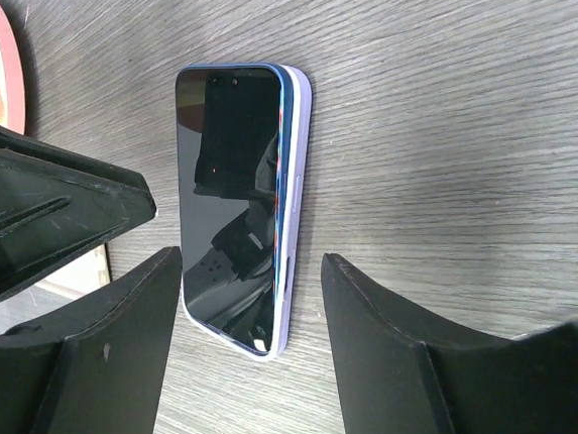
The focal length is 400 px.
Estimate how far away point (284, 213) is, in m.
0.181
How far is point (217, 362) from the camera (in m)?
0.251
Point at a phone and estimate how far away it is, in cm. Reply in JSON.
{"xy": [242, 113], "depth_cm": 18.4}
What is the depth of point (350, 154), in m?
0.170
